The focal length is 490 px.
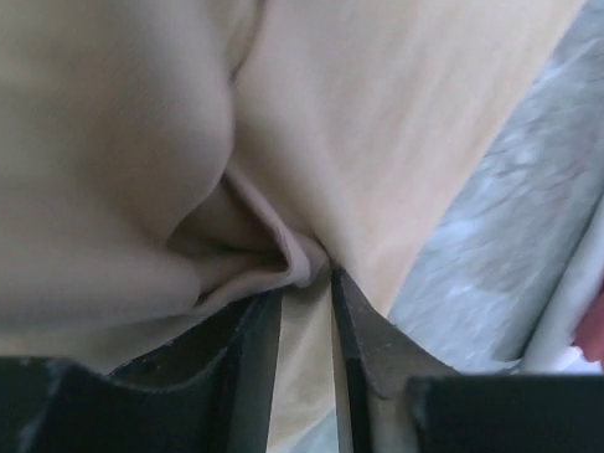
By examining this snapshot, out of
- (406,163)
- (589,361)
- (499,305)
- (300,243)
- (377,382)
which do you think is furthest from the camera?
(589,361)

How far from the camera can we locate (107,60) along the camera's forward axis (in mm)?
94

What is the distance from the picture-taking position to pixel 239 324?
0.323 feet

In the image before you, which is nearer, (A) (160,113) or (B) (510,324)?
(A) (160,113)

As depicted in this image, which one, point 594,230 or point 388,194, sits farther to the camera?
point 594,230

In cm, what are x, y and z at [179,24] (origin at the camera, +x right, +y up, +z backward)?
(-2.4, 4.0, -9.7)

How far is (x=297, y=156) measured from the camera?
0.133 meters

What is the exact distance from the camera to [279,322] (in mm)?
153

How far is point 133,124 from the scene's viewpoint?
0.339ft

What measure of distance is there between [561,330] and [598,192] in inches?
4.71

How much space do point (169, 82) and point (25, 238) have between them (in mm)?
43

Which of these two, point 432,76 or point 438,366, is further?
point 432,76

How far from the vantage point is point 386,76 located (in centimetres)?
14.3

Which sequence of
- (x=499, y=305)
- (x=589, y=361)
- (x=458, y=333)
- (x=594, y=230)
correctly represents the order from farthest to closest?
(x=589, y=361)
(x=594, y=230)
(x=499, y=305)
(x=458, y=333)

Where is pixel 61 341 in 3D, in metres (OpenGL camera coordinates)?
(-0.058, -0.028, -0.119)

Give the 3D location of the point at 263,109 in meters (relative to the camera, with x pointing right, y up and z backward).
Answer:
(-0.009, 0.029, -0.121)

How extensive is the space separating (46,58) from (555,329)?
1.319ft

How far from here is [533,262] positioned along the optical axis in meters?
0.316

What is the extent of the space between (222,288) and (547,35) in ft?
0.520

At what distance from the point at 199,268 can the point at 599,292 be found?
1.127 ft

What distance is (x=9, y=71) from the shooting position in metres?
0.088

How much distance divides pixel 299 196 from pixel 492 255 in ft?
0.543

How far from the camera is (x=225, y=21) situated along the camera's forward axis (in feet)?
0.349
